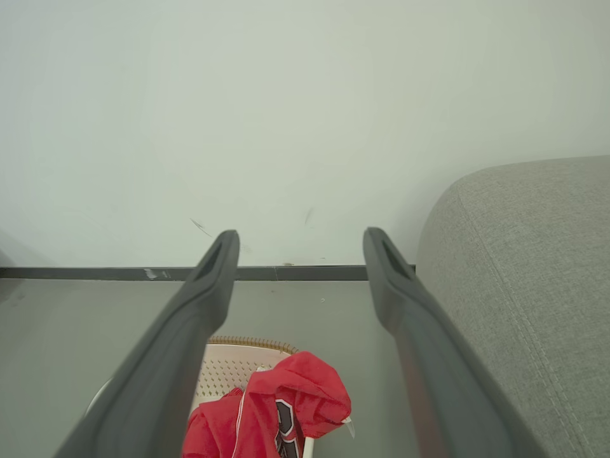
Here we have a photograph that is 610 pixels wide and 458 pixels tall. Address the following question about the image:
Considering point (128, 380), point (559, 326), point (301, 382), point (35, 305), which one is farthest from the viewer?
point (35, 305)

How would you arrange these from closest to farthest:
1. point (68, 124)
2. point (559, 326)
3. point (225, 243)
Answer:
point (225, 243) < point (559, 326) < point (68, 124)

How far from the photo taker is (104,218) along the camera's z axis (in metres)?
0.725

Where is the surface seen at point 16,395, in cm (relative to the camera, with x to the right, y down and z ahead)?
(-59.8, 34.7, 59.5)

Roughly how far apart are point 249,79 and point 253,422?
0.479 meters

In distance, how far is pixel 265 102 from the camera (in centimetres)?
51.3

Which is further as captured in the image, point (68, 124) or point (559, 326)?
point (68, 124)

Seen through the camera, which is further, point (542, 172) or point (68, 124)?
point (68, 124)

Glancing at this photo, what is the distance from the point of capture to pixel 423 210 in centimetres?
60.0

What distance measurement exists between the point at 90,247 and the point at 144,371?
91.1cm

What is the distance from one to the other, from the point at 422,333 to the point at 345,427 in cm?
51.3

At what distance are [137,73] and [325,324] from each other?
0.583 m

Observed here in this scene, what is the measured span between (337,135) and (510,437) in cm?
51.8

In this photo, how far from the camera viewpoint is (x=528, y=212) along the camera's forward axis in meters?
0.318

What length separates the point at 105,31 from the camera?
47.2cm

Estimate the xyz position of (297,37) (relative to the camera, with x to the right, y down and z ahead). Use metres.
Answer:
(-0.011, -0.277, 0.449)

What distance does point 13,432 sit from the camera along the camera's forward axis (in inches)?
20.95

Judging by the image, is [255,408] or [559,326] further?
[255,408]

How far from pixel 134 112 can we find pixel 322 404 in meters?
0.561

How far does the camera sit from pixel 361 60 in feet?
1.505

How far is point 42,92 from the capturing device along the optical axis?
1.793 ft

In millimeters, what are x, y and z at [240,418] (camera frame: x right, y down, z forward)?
(-74, 219, 357)

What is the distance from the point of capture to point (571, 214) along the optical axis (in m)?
0.296
